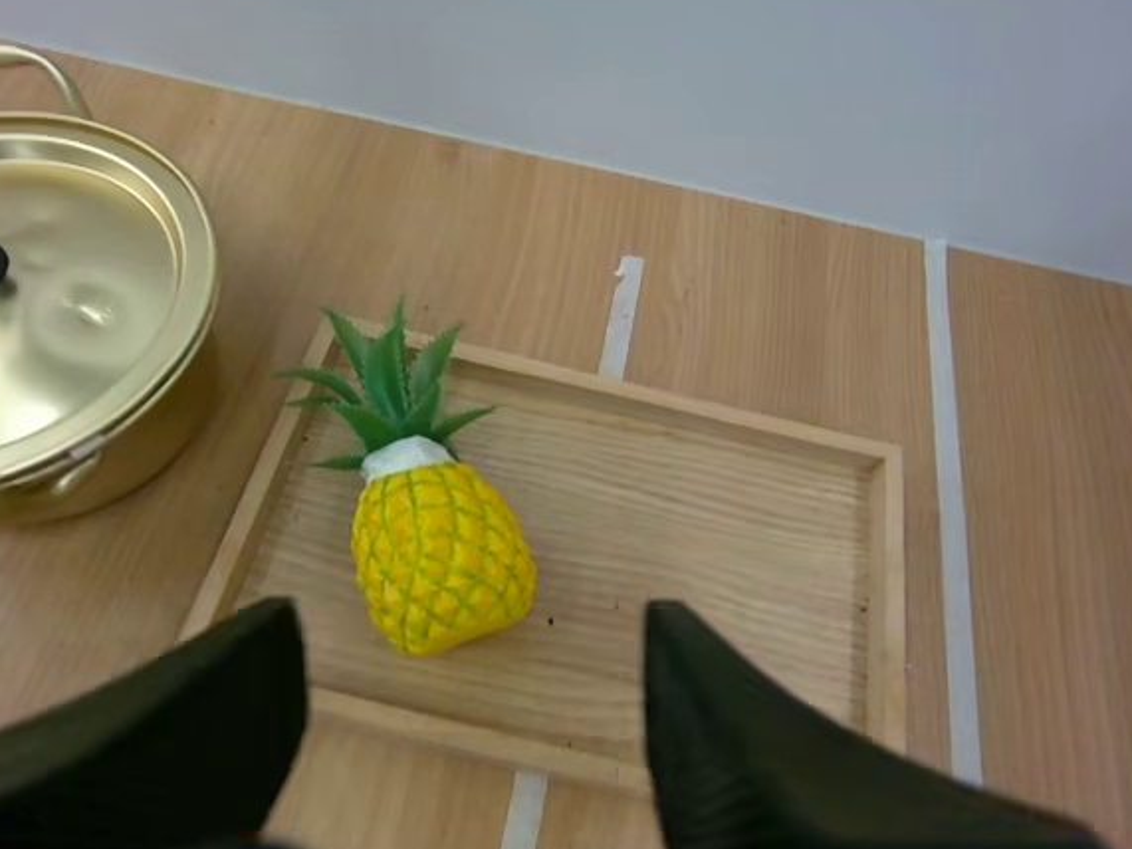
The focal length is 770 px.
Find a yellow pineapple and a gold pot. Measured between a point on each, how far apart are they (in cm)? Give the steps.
Yellow pineapple: pixel (429, 528), depth ≈ 25.4 cm
Gold pot: pixel (44, 320), depth ≈ 26.9 cm
Gap across the image ≈ 15.6 cm
Depth gap = 26.9 − 25.4 = 1.5 cm
Distance = √(gap across the image² + depth gap²) = √(15.6² + 1.5²) = 15.7 cm
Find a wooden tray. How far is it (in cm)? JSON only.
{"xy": [756, 536], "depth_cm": 32.6}
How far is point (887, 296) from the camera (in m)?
0.41
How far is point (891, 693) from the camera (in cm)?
28.4
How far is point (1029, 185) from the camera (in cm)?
38.7
